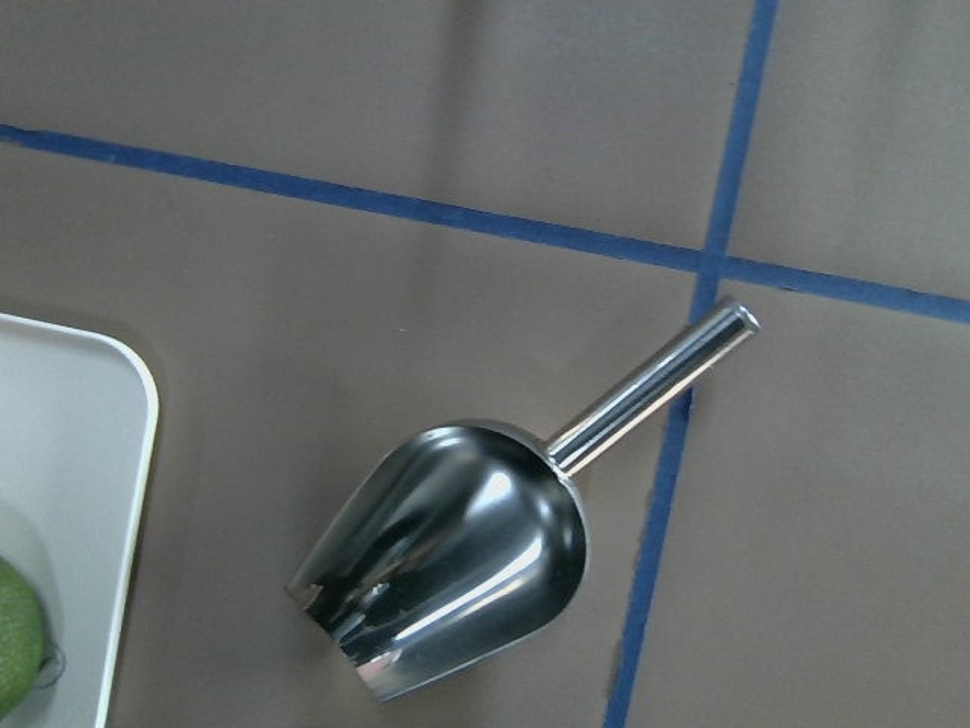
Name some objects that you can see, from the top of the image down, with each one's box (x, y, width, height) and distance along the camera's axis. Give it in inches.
- metal scoop: [288, 299, 471, 402], 11.7 in
- white tray: [0, 314, 158, 414], 13.4 in
- green round object: [0, 558, 44, 161], 12.8 in

